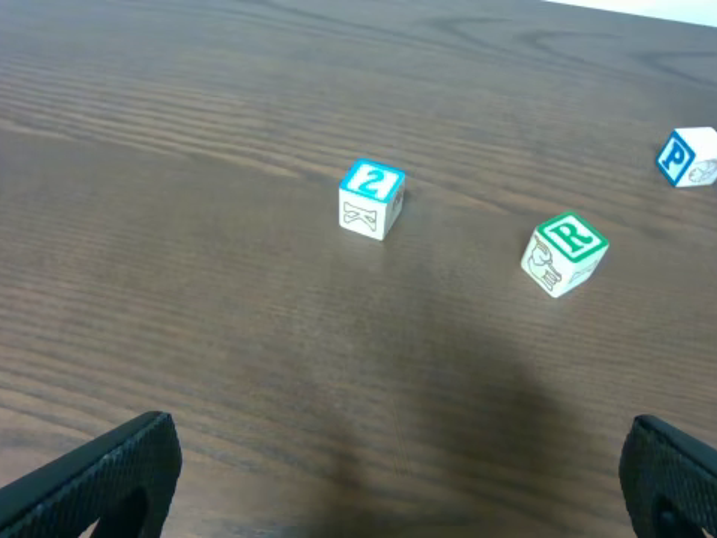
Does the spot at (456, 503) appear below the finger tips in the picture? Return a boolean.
True.

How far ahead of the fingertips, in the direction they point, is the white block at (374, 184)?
18.8cm.

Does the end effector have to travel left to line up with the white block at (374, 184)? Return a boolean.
True

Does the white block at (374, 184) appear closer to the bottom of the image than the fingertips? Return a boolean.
False.

